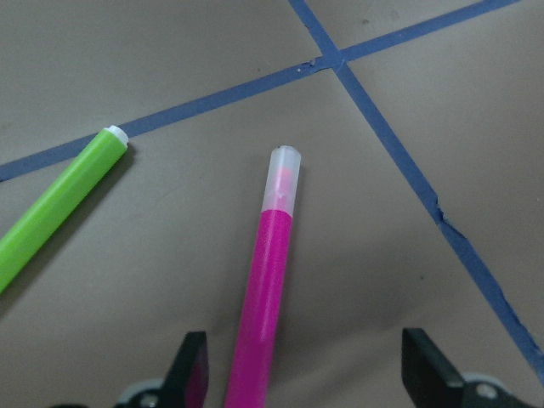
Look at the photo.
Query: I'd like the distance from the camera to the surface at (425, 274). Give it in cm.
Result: That's 18.9 cm.
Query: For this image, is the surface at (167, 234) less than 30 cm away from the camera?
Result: Yes.
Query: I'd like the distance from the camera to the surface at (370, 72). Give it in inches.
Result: It's roughly 9.3 in from the lens.
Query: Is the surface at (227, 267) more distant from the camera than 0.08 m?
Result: Yes.
